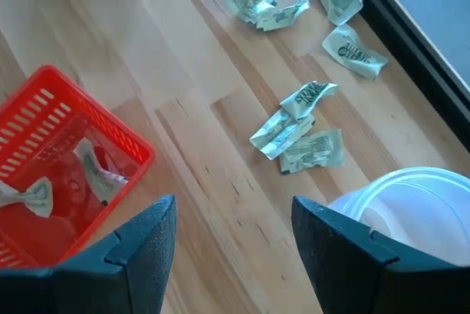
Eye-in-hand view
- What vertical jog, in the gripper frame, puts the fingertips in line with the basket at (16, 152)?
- down 2.3 cm
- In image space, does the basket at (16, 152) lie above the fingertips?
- yes
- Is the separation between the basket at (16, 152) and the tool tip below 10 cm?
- no
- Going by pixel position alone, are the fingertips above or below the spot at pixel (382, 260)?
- above
